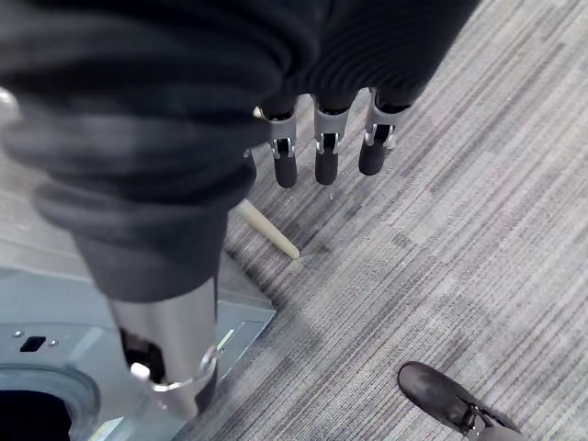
Query: Pick the nearer of point 540,321 and point 476,104.
Result: Point 540,321.
Query: distance camera point 220,217
Result: 6.3 centimeters.
Query: Guess how far point 547,194 is from the lens.
Result: 52.4 centimeters.
Query: Camera-to-point 385,165 range?
Result: 63.5 centimeters.
Query: dist point 220,217 to point 415,95?
Result: 8.9 centimeters.
